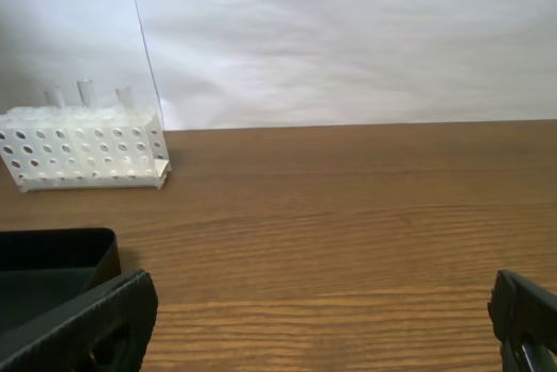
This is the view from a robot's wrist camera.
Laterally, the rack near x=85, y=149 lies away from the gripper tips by 31.0 centimeters to the left.
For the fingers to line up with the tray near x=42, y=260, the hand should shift 28.1 centimeters to the left.
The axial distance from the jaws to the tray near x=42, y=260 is 14.9 centimeters.
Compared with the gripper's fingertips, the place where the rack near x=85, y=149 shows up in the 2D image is higher.
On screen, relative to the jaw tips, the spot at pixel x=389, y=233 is higher.
